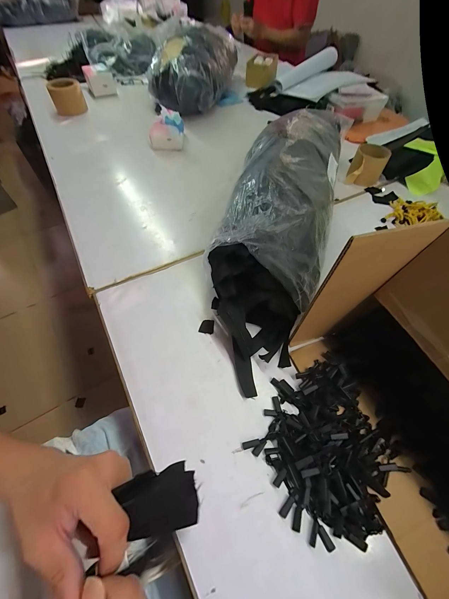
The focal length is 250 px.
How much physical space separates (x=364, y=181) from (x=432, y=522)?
727 millimetres

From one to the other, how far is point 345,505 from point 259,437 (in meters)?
0.12

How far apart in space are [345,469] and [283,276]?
266 mm

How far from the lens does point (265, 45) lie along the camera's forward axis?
140.8cm

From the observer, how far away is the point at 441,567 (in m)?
0.29

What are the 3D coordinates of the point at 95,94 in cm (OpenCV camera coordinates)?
(-52.4, -83.2, 103.3)

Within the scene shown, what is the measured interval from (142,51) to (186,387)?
1.42 metres

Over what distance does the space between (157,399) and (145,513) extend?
21.8cm

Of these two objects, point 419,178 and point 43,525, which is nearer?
point 43,525

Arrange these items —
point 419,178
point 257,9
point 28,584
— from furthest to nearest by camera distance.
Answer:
point 257,9
point 419,178
point 28,584

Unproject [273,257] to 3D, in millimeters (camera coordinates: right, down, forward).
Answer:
(70, -60, 361)

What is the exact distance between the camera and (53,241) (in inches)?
67.98

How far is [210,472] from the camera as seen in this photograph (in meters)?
0.33

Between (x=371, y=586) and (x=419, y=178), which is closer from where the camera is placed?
(x=371, y=586)

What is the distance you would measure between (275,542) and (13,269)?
199.7 cm

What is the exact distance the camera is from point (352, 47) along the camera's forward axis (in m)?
1.95

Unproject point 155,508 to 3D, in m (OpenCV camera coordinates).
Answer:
(-0.046, 0.138, 0.168)

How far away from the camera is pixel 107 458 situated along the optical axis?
7.86 inches

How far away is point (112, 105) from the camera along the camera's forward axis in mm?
989

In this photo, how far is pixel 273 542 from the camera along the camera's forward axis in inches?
11.77

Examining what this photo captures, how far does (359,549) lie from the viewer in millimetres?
296

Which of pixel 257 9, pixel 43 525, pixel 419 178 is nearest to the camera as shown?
pixel 43 525

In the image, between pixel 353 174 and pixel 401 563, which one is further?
pixel 353 174
